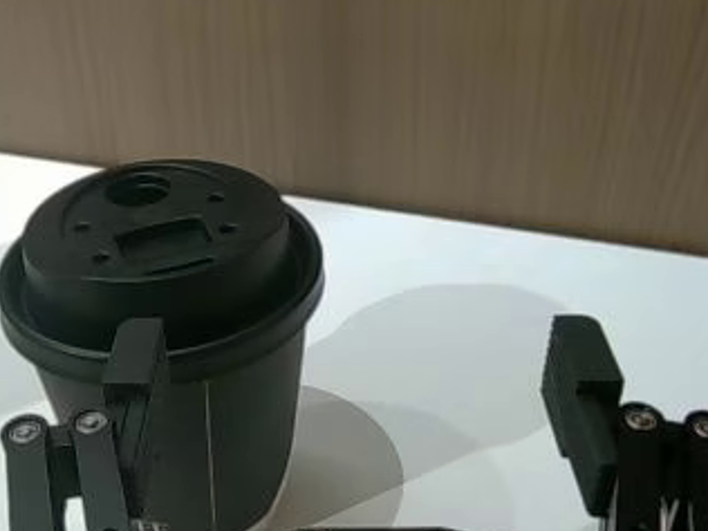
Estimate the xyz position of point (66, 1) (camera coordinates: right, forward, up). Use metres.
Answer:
(-0.148, 0.441, 0.136)

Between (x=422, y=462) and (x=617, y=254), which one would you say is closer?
(x=422, y=462)

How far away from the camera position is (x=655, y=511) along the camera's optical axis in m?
0.144

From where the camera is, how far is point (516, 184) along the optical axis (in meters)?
0.422

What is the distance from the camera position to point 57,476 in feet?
0.485

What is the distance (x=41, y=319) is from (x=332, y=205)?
248 mm

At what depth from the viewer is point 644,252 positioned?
1.369 ft

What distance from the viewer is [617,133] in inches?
15.58

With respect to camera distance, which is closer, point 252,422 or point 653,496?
point 653,496

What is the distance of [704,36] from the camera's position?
0.366 metres

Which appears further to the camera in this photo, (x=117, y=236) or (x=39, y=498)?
(x=117, y=236)

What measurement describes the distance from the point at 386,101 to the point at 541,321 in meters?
0.127

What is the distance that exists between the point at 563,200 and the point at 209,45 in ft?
0.612

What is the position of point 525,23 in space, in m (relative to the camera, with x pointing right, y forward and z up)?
(0.073, 0.383, 0.104)

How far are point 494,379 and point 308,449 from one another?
7.9 centimetres

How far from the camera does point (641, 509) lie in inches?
5.65

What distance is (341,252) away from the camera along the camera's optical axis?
0.419 meters
